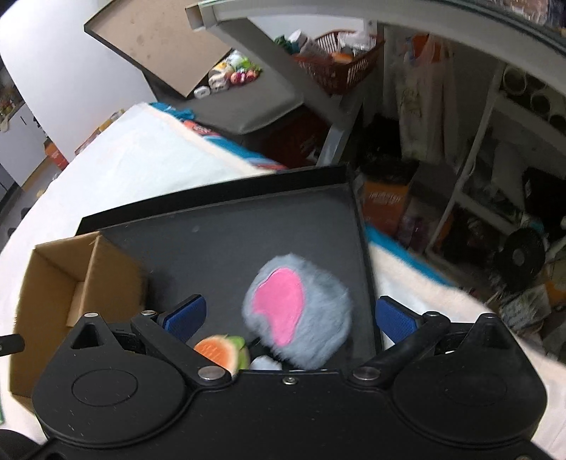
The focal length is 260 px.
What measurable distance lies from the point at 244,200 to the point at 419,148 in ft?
1.261

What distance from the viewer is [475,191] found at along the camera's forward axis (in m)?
0.458

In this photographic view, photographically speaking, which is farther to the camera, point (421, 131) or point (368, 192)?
point (368, 192)

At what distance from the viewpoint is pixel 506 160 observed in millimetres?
437

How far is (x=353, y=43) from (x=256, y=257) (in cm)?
53.7

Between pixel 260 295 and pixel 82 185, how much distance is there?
543mm

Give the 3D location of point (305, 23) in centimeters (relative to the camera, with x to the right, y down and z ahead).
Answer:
(4.5, -62.2, 59.6)

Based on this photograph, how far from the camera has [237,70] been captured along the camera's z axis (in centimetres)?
62.6

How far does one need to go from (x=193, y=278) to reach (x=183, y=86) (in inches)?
22.29

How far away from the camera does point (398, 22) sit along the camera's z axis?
0.122 metres

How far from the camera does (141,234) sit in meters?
0.322

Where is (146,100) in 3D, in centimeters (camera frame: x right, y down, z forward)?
(-88.2, -81.9, 128.9)

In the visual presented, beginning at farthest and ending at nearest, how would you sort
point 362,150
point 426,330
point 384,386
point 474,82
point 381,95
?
point 381,95, point 362,150, point 474,82, point 426,330, point 384,386

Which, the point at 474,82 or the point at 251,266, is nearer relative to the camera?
the point at 251,266

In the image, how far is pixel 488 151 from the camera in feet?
1.497

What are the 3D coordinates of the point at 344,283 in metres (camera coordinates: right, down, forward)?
(0.050, 0.046, 0.241)

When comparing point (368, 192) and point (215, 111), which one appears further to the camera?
point (368, 192)

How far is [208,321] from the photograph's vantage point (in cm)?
24.4

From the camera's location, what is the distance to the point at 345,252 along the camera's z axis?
10.10 inches

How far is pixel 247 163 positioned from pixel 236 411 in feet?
1.071

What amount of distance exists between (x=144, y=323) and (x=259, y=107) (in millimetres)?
508

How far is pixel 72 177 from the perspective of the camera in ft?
1.608

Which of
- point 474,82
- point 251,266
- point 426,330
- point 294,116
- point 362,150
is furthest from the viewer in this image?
point 362,150
